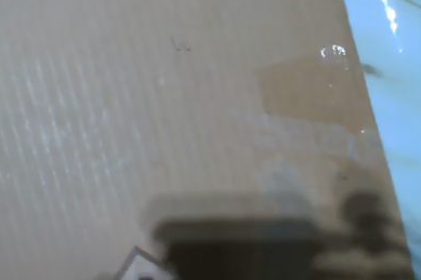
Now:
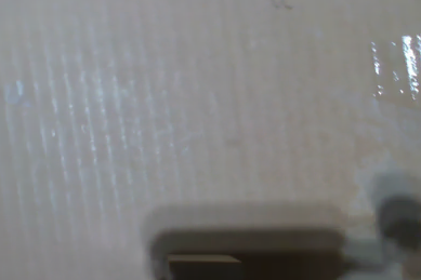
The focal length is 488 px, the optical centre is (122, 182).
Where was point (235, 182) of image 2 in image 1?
[163, 195]
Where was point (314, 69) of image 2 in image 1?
[214, 96]
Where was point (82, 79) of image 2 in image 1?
[27, 127]
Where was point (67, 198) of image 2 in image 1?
[27, 226]
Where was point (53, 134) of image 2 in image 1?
[8, 175]
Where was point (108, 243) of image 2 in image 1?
[66, 259]
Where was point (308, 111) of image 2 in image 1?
[214, 131]
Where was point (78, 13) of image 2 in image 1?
[16, 73]
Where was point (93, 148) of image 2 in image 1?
[43, 182]
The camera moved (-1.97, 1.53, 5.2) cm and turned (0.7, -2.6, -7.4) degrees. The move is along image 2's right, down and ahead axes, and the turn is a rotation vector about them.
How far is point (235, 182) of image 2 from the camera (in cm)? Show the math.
In image 1: (163, 195)
Lens distortion: small
Corrected for the turn = (163, 195) rotated by (-0.7, 2.6, 7.4) degrees = (183, 208)
Parallax in x = 183 - 235 = -52 px
Pixels from centre = 183 - 122 = 61 px
Depth = (focal length · move right - pixels from centre · move ahead) / parallax = (488 · (-1.97) - 61 · 5.2) / (-52) = (-961.36 - 317.2) / (-52) = -1278.56 / (-52) = 24.6 cm
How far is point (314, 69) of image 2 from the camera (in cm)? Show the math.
In image 1: (214, 96)
Lens distortion: small
Corrected for the turn = (214, 96) rotated by (-0.7, 2.6, 7.4) degrees = (247, 115)
Parallax in x = 247 - 314 = -67 px
Pixels from centre = 247 - 122 = 125 px
Depth = (focal length · move right - pixels from centre · move ahead) / parallax = (488 · (-1.97) - 125 · 5.2) / (-67) = (-961.36 - 650) / (-67) = -1611.36 / (-67) = 24.1 cm
